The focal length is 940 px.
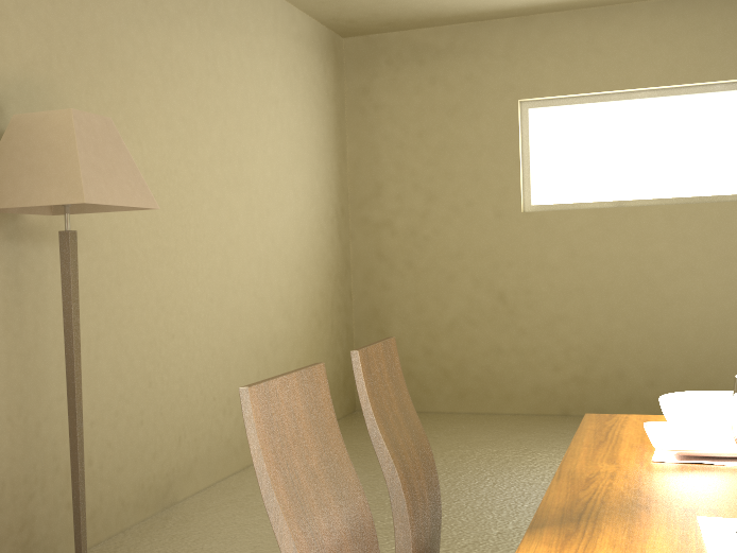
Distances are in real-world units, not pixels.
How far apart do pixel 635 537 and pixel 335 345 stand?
5.78 metres

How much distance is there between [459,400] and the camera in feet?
24.1

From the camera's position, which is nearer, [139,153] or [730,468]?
[730,468]

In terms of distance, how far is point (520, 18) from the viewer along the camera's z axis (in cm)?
712

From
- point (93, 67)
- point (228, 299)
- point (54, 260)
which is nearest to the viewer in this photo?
point (54, 260)

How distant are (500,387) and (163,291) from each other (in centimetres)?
335

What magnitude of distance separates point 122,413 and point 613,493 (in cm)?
308

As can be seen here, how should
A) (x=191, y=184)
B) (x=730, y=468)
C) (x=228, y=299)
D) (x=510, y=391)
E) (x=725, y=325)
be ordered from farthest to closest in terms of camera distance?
(x=510, y=391) > (x=725, y=325) > (x=228, y=299) > (x=191, y=184) > (x=730, y=468)

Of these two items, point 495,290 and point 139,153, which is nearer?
point 139,153

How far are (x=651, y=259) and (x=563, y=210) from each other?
72cm

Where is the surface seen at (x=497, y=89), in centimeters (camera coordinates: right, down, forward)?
(97, -141, 719)

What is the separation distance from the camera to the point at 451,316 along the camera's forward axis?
734cm

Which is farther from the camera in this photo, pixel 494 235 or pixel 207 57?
pixel 494 235

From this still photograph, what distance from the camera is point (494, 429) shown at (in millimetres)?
6634

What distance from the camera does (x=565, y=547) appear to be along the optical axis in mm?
1368

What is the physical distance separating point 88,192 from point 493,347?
4.59 m

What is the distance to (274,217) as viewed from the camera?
6.09m

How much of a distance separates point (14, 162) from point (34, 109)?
1.86 feet

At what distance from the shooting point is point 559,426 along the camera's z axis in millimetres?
6693

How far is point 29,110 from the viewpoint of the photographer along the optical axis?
372 centimetres

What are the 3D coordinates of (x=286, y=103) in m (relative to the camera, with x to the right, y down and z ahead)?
(-0.56, -1.17, 6.35)

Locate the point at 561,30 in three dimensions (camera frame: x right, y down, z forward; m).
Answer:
(1.42, -1.81, 7.03)

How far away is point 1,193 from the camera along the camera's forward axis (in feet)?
10.6
